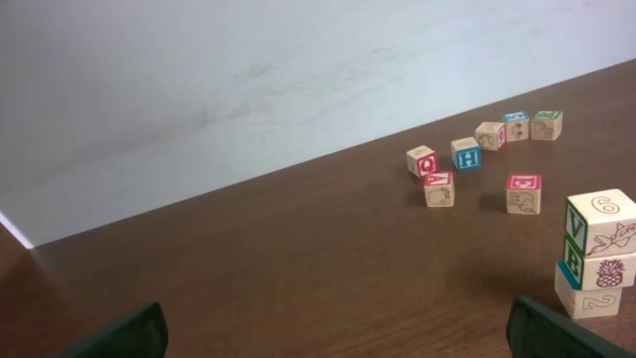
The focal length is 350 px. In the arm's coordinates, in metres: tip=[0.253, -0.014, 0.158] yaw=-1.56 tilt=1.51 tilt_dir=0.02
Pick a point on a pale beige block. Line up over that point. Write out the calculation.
Pale beige block: at (591, 303)
Going straight down, the gripper lands: below the image
Offset right in the image ≈ 0.143 m
Offset up in the image ≈ 0.107 m
Image right, in the arm's axes = (cos(yaw), sin(yaw)) = (cos(-1.56), sin(-1.56)) = (0.011, -1.000)
Image up, in the arm's axes = (-sin(yaw), cos(yaw)) = (1.000, 0.011)
Move = offset right × image right + offset up × image up = 0.143 × (0.011, -1.000) + 0.107 × (1.000, 0.011) = (0.109, -0.142) m
Target = tip + move = (0.253, -0.014) + (0.109, -0.142) = (0.362, -0.156) m
Length of the move = √(0.109² + (-0.142)²) = 0.179 m
Already lined up (within 0.02 m)? 0.179 ≥ 0.02, so no
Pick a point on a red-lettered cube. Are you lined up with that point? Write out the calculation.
Red-lettered cube: at (420, 156)
Going straight down, the gripper lands: below the image
Offset right in the image ≈ 0.076 m
Offset up in the image ≈ 0.360 m
Image right, in the arm's axes = (cos(yaw), sin(yaw)) = (cos(-1.56), sin(-1.56)) = (0.011, -1.000)
Image up, in the arm's axes = (-sin(yaw), cos(yaw)) = (1.000, 0.011)
Move = offset right × image right + offset up × image up = 0.076 × (0.011, -1.000) + 0.360 × (1.000, 0.011) = (0.361, -0.072) m
Target = tip + move = (0.253, -0.014) + (0.361, -0.072) = (0.614, -0.086) m
Length of the move = √(0.361² + (-0.072)²) = 0.368 m
Lined up (within 0.02 m)? 0.368 ≥ 0.02, so no
